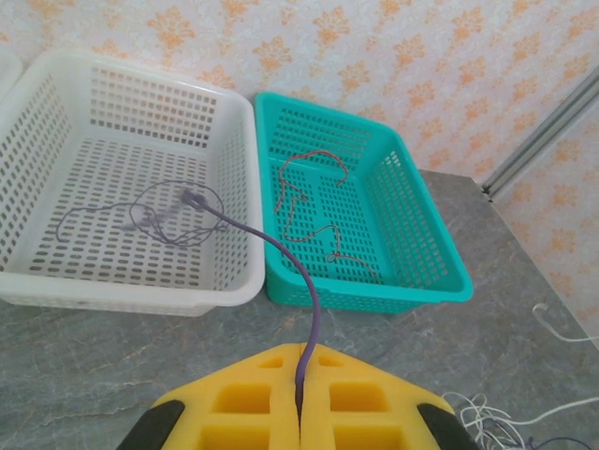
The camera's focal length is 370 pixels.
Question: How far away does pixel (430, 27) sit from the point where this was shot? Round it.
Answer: I'd say 56 centimeters.

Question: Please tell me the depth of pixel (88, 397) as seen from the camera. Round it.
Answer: Depth: 32 centimeters.

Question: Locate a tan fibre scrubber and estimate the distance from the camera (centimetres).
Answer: No tan fibre scrubber in view, so I can't say.

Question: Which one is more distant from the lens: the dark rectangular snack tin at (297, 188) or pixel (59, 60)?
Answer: I don't see the dark rectangular snack tin anywhere in the frame.

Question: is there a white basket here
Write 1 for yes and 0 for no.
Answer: 1

